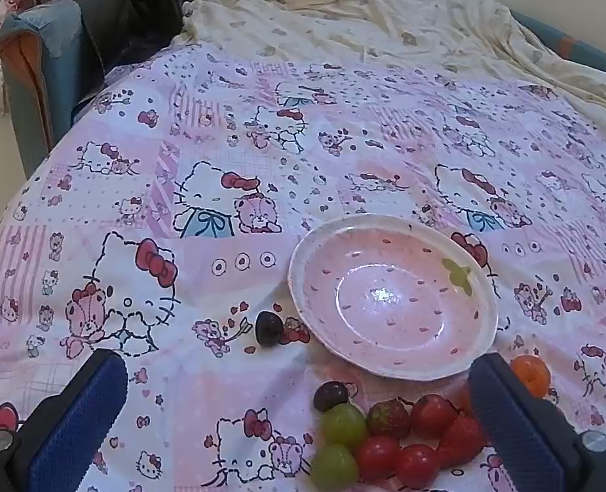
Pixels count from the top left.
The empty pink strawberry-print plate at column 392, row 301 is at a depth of 374 mm.
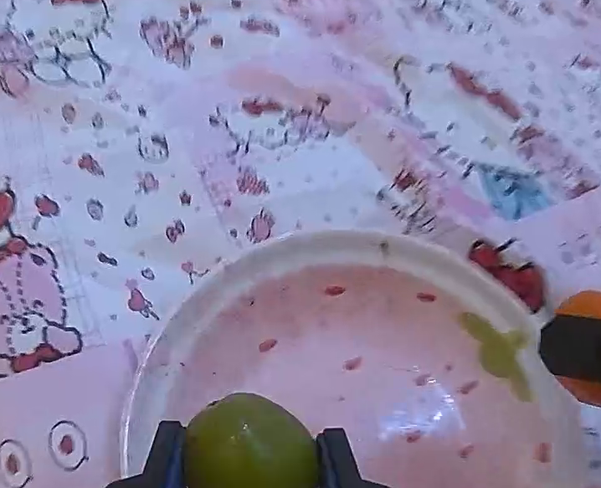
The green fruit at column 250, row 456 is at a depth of 100 mm.
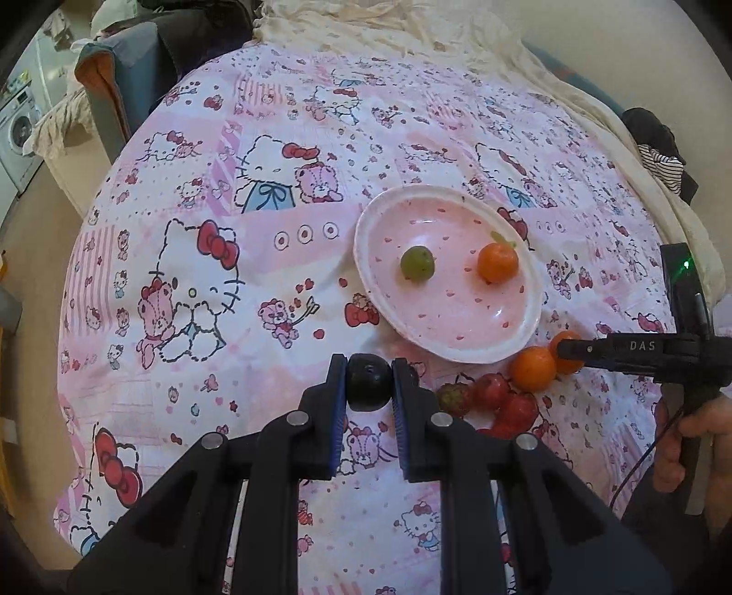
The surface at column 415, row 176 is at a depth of 308 mm.
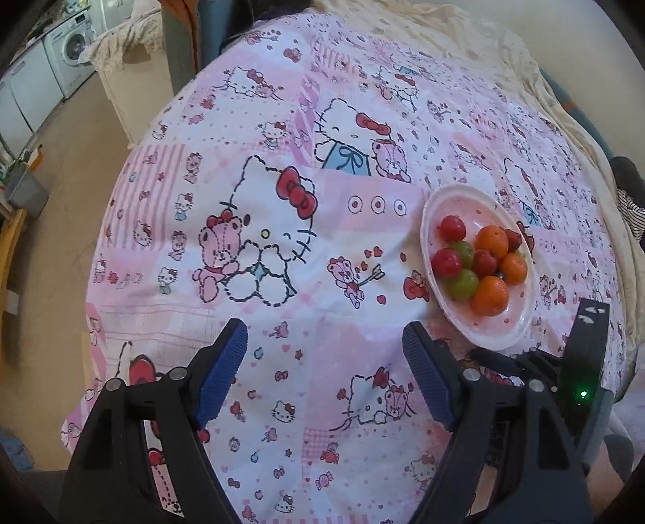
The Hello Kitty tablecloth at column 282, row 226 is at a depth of 206 mm.
